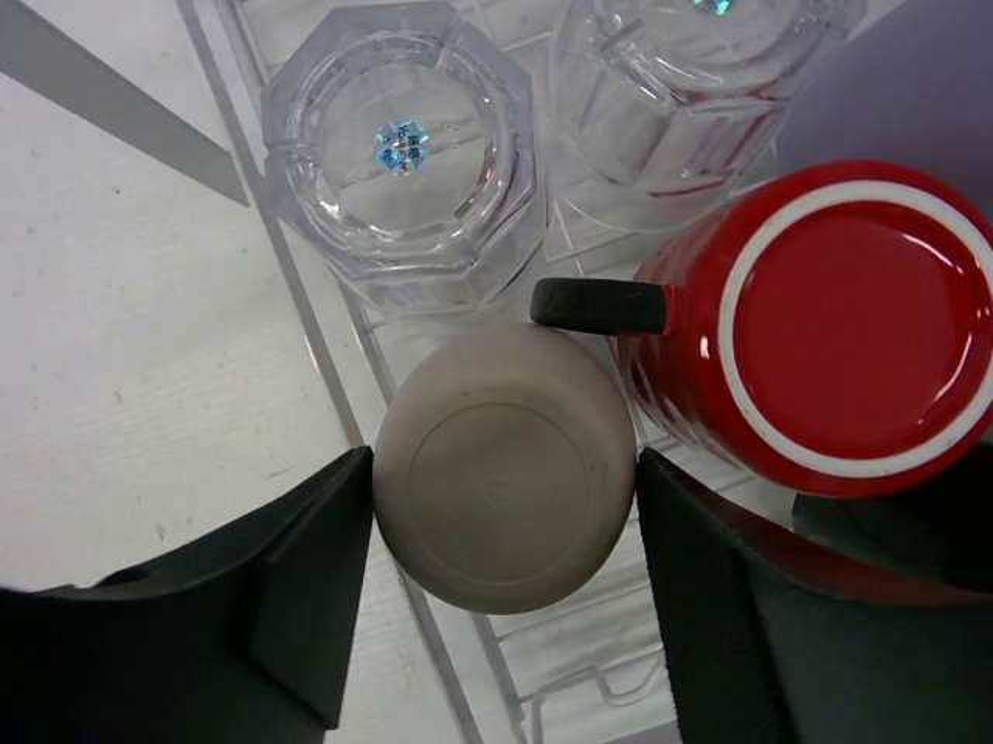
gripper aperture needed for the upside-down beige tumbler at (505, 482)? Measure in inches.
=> Looks like 2 inches.
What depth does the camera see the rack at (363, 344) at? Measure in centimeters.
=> Its depth is about 27 centimeters.
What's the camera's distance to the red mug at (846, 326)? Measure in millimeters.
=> About 142 millimeters from the camera.
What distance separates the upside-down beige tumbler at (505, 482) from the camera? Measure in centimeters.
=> Its depth is about 13 centimeters.
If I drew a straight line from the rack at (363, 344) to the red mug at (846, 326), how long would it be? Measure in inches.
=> I'd say 8 inches.
